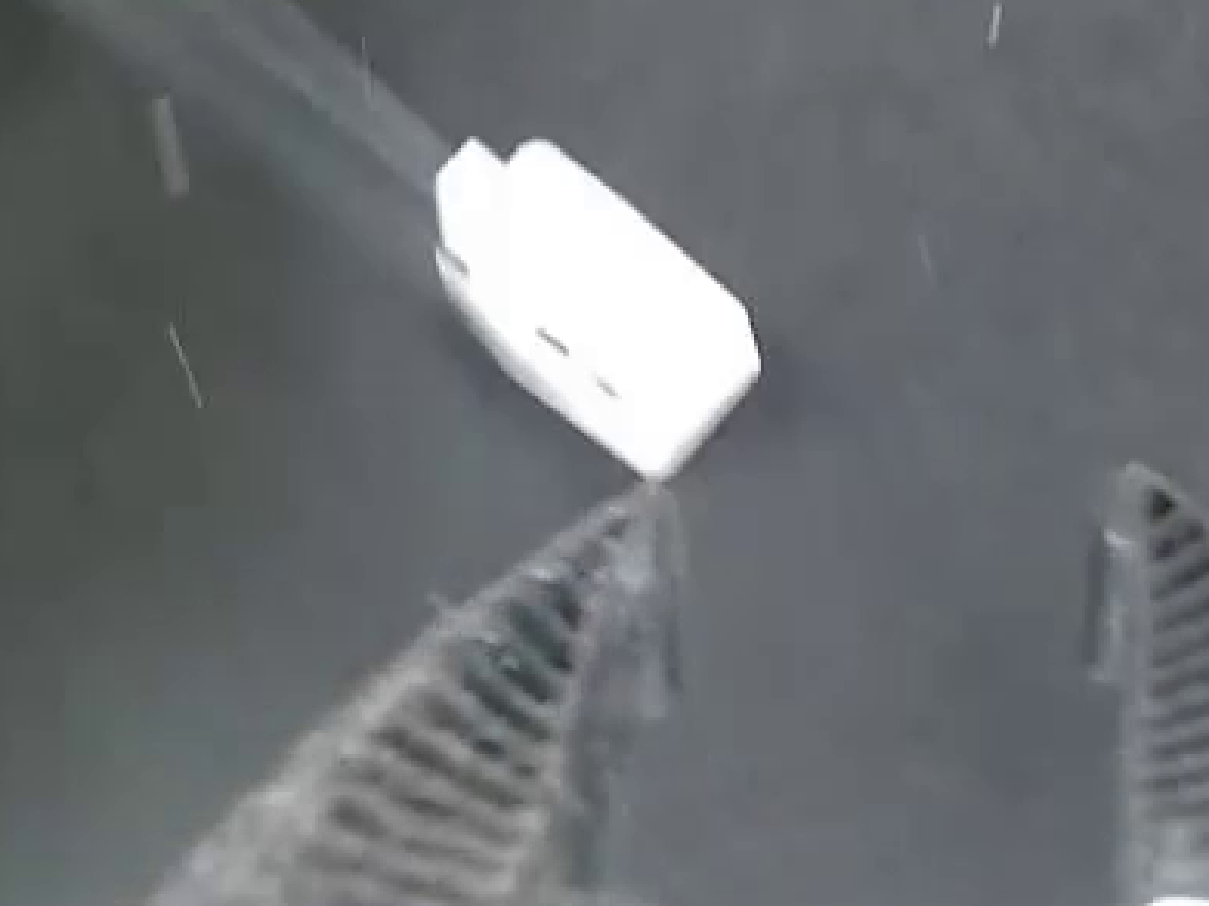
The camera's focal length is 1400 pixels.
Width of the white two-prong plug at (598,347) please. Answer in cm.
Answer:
3.5
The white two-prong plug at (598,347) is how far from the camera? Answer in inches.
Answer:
9.0
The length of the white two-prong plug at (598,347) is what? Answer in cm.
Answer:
6.3
